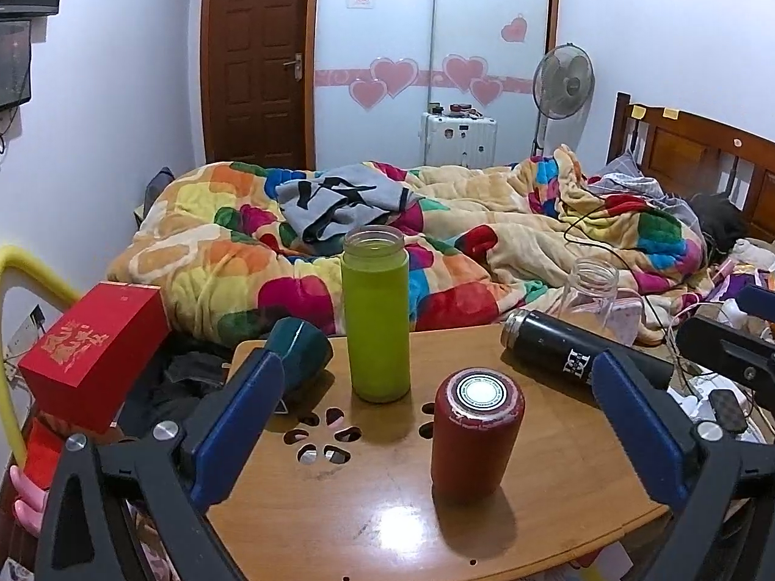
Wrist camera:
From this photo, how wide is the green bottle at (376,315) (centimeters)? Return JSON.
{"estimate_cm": 6}
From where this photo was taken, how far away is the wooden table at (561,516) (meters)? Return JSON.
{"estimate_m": 0.25}
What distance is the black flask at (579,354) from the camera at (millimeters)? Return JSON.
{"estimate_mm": 388}
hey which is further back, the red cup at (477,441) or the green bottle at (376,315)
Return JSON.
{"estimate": "green bottle"}
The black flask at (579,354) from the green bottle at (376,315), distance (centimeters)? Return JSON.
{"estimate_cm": 23}
